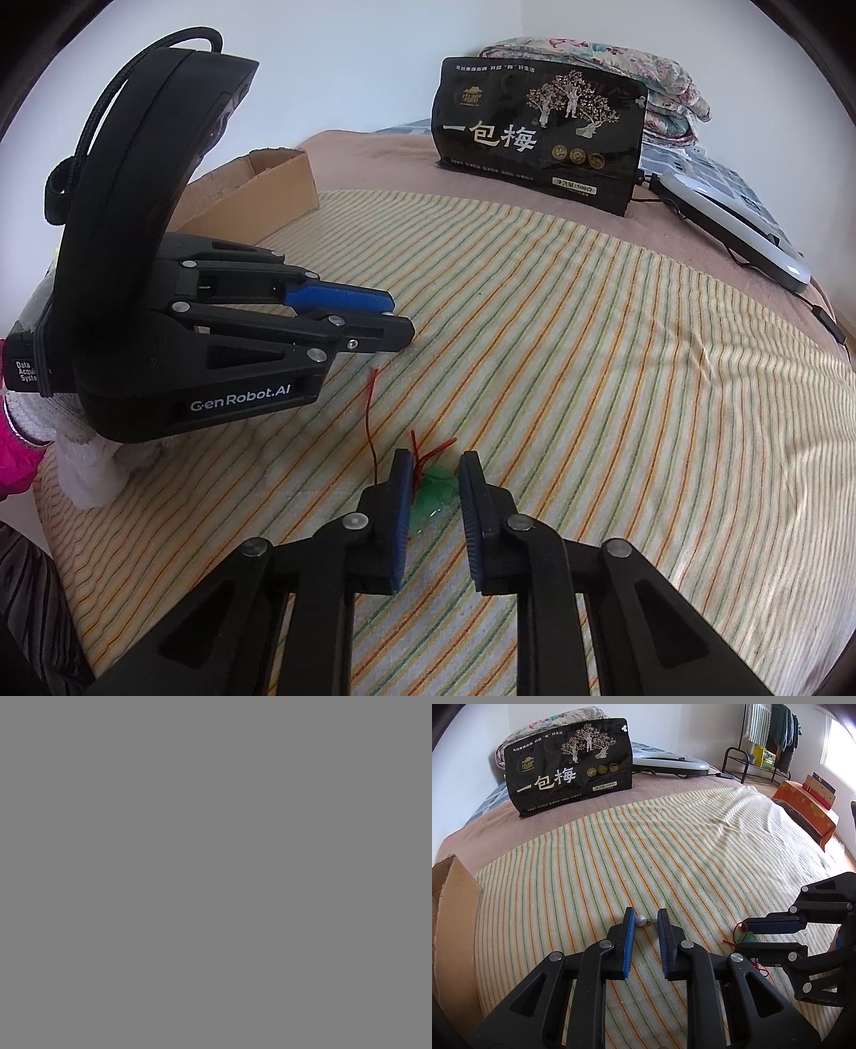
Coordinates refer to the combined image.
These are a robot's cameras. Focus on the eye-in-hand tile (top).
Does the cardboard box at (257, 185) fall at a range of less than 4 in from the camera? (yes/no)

no

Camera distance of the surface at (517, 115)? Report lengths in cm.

about 26 cm

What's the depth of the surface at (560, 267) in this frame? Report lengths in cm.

about 20 cm

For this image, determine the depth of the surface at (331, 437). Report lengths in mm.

about 137 mm

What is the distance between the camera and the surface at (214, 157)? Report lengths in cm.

about 40 cm

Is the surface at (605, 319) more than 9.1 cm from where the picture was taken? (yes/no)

yes

